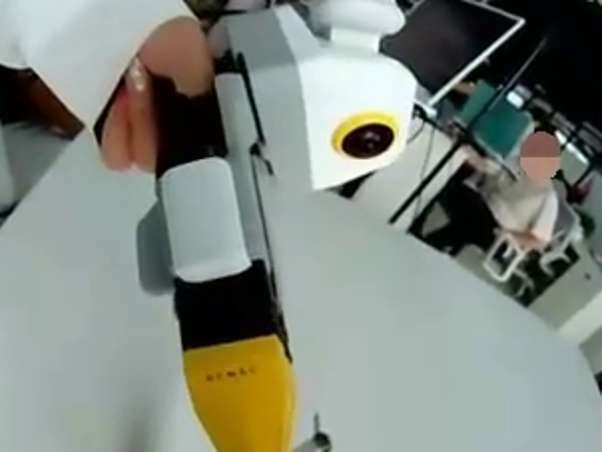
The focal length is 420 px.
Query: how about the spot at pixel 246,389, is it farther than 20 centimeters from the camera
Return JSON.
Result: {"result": false}
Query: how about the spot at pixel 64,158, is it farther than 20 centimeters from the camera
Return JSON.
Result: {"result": true}
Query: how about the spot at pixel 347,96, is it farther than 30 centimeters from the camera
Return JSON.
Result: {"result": false}
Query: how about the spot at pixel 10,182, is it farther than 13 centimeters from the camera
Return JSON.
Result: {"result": true}
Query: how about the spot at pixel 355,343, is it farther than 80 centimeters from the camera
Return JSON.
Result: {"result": false}
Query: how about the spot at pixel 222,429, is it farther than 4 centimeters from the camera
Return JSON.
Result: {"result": true}
